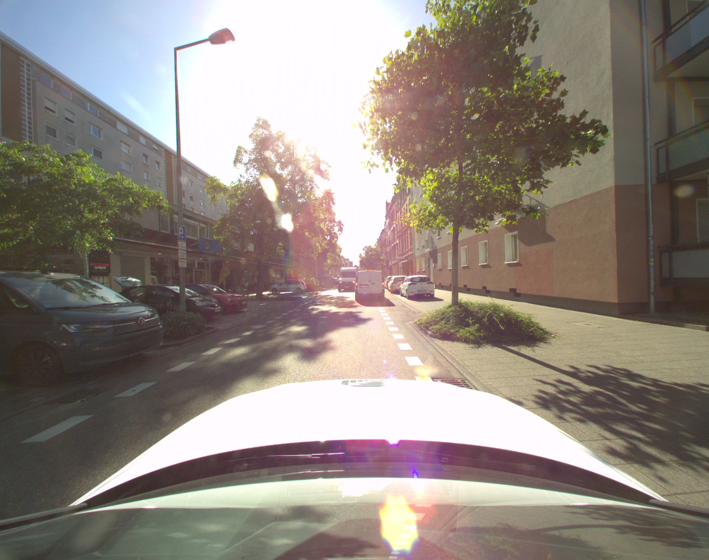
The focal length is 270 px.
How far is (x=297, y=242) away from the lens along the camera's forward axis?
2623cm

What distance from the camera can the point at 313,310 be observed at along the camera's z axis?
1273 centimetres

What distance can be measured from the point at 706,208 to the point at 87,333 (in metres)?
15.3

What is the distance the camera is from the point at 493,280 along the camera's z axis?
14296 millimetres

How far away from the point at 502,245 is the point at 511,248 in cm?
46

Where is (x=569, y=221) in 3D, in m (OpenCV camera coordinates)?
(7.15, -1.93, 9.04)

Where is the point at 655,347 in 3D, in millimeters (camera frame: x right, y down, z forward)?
(5421, 1246, 4862)

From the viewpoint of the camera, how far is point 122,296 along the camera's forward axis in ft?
19.3

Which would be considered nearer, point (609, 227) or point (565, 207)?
point (609, 227)

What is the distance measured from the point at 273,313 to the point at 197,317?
4672 mm

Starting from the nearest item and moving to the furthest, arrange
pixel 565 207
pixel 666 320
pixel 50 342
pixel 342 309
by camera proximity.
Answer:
pixel 50 342, pixel 666 320, pixel 565 207, pixel 342 309

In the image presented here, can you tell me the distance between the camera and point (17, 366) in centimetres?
428

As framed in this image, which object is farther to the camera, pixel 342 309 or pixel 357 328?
pixel 342 309

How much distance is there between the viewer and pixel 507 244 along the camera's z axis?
13.0 metres

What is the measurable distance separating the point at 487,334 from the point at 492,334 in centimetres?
22

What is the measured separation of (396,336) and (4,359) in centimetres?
706

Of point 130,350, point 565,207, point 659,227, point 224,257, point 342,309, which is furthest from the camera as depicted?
point 224,257

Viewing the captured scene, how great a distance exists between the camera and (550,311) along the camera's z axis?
923 cm

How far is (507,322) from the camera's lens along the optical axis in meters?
6.23

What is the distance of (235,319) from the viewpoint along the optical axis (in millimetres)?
10933

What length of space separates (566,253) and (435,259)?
52.5 feet

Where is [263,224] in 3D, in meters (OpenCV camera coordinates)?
(-6.19, -3.46, 17.18)
